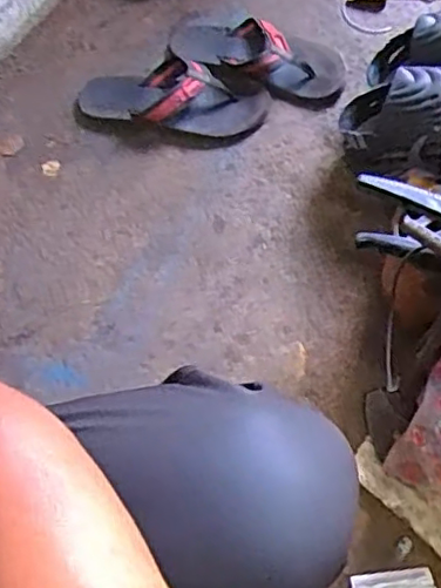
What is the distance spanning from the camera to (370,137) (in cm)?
83.4

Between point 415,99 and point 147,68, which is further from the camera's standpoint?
point 147,68

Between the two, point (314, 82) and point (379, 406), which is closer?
point (379, 406)

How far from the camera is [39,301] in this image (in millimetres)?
873

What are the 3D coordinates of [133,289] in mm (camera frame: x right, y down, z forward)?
(-105, -7, 876)

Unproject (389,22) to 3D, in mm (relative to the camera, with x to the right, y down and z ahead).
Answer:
(262, -421, 1036)

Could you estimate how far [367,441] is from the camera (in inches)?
30.72

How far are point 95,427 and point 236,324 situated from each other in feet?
1.543

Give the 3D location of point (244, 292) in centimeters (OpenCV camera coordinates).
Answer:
(3.1, -0.3, 86.8)

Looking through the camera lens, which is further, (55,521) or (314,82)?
(314,82)

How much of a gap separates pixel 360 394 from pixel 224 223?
11.05 inches

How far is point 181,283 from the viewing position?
877 mm

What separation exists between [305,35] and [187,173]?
0.288 meters

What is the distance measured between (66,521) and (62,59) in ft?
2.903

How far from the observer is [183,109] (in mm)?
951

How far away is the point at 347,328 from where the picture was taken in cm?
83.1

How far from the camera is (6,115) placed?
3.311 feet

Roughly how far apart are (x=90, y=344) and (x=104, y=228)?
156 mm

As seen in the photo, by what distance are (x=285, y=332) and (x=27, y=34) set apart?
61.8cm

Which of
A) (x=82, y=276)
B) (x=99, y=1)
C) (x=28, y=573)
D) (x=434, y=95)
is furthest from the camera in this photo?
(x=99, y=1)

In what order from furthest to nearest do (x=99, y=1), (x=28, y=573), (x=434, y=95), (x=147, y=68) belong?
(x=99, y=1)
(x=147, y=68)
(x=434, y=95)
(x=28, y=573)

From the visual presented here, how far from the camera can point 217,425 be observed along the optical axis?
37.3cm

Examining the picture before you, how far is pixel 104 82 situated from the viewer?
100.7cm
